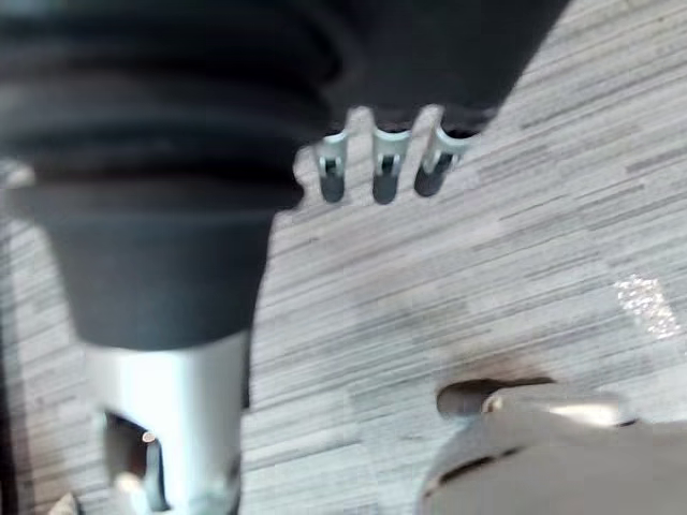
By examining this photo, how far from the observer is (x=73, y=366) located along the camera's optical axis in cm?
80.2

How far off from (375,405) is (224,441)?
0.56 m

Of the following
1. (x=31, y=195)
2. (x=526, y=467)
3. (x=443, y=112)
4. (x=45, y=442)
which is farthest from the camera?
(x=45, y=442)

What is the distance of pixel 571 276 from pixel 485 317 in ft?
0.46

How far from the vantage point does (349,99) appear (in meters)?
0.07

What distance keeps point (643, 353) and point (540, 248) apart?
0.671 feet

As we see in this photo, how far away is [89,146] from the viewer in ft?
0.13

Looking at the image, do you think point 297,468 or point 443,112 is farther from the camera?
point 297,468

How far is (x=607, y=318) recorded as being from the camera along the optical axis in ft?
1.58

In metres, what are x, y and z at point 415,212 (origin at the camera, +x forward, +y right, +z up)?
(0.599, 0.149, 0.106)

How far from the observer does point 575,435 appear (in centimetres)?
22.3

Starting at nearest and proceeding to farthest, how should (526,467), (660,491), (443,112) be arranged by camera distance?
1. (443,112)
2. (660,491)
3. (526,467)

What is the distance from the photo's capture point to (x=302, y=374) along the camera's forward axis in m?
0.62

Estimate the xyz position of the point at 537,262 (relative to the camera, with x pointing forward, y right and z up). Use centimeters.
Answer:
(52.1, 32.6, 1.2)

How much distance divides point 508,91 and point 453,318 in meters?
0.51

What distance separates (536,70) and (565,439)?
60.1 cm

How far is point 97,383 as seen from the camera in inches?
2.28

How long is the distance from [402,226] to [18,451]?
1.12 m

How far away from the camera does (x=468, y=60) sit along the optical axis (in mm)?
72

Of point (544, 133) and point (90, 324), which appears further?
point (544, 133)

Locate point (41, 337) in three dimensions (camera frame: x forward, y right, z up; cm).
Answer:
(85.2, -78.8, -18.1)

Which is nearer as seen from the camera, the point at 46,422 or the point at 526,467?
the point at 526,467

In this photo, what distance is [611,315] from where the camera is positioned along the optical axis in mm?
479
